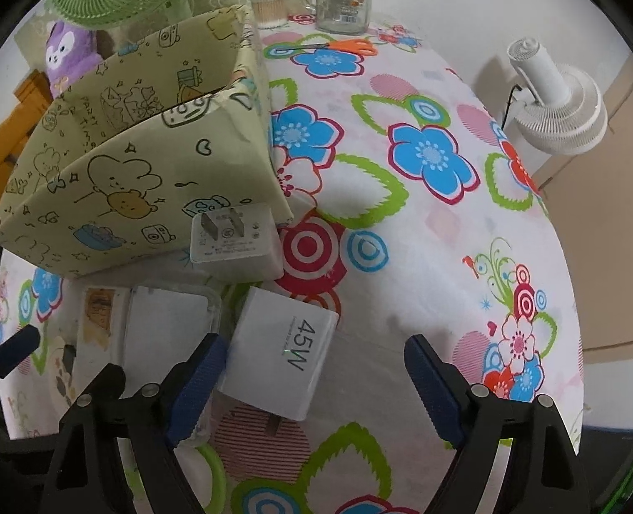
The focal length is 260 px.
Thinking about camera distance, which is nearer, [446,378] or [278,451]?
[446,378]

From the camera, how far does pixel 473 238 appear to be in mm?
161

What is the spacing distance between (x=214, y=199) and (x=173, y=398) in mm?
86

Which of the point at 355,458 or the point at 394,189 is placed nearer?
the point at 355,458

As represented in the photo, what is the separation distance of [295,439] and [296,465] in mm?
19

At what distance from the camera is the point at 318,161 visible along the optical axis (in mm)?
181

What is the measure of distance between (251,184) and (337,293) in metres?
0.079

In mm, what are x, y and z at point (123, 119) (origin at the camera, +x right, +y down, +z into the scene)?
(-183, -135, 167)

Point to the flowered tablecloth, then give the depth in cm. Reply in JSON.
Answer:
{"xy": [421, 242], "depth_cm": 16.0}

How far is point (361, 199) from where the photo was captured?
0.170m

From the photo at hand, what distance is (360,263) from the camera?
15.5 cm

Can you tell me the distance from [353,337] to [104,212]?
0.490ft

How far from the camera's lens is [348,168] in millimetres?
179

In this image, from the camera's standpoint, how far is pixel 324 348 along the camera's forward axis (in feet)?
0.375

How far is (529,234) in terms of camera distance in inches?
6.48

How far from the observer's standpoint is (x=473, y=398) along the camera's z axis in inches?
2.33

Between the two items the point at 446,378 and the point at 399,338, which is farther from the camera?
the point at 399,338

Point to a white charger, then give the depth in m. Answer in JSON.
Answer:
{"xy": [235, 244], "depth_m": 0.113}

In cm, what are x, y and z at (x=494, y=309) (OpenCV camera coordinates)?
(12.3, 3.5, 14.4)
